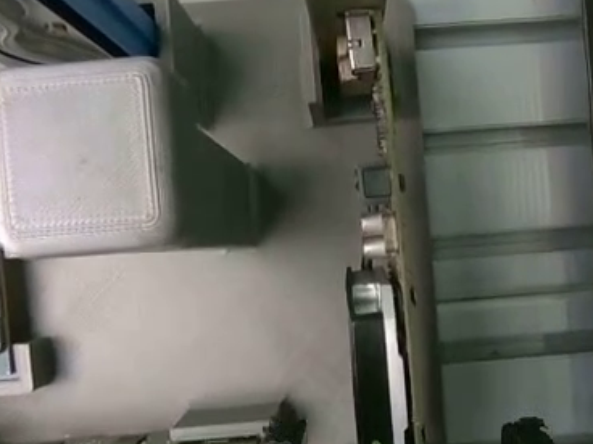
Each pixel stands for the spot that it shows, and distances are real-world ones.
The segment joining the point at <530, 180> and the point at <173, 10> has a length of 13.8 cm.
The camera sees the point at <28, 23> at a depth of 14.3 cm.
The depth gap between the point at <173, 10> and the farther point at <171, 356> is 3.5 cm.
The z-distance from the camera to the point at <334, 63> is 19.8 cm.
